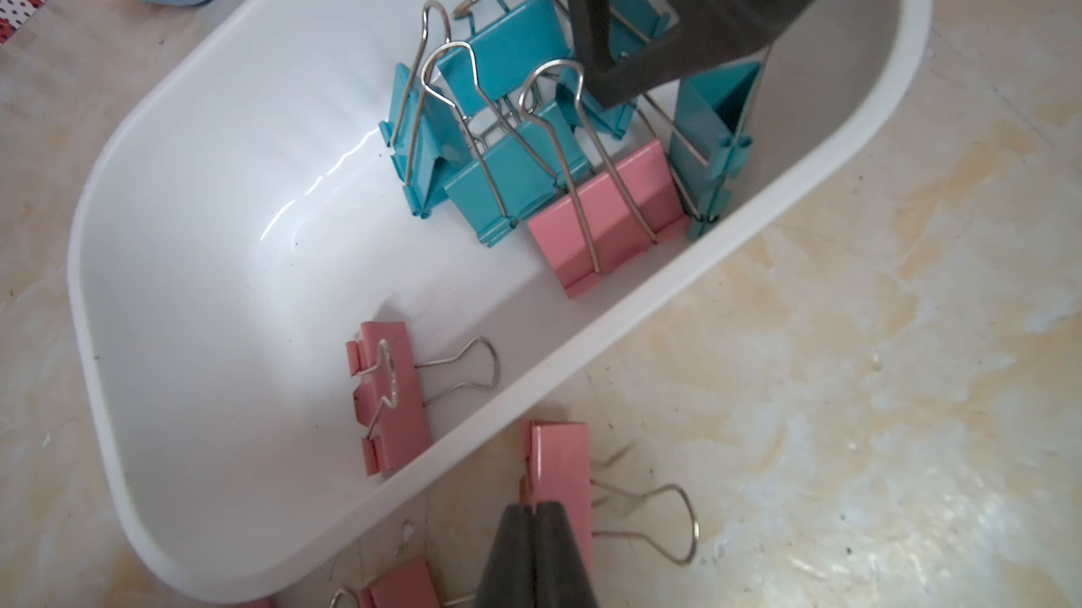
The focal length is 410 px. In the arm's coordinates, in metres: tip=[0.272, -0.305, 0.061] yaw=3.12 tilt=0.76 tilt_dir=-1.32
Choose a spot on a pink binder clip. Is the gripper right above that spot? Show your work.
Pink binder clip: pixel (388, 394)
Going straight down, the gripper lands at: (565, 489)
Gap right in the image: about -0.064 m
Gap up in the image: about 0.032 m
Image right, in the arm's axes = (cos(yaw), sin(yaw)) = (cos(3.12), sin(3.12)) = (-1.000, 0.022)
Image up, in the arm's axes = (-sin(yaw), cos(yaw)) = (-0.022, -1.000)
Move = gap right * image right + gap up * image up = -0.064 * (-1.000, 0.022) + 0.032 * (-0.022, -1.000) = (0.063, -0.033) m
Target = tip + move = (0.272, -0.305) + (0.063, -0.033) = (0.335, -0.338) m
Length of the move = sqrt(0.063^2 + (-0.033)^2) = 0.071 m
Lined up (within 0.02 m)? 0.071 >= 0.02, so no
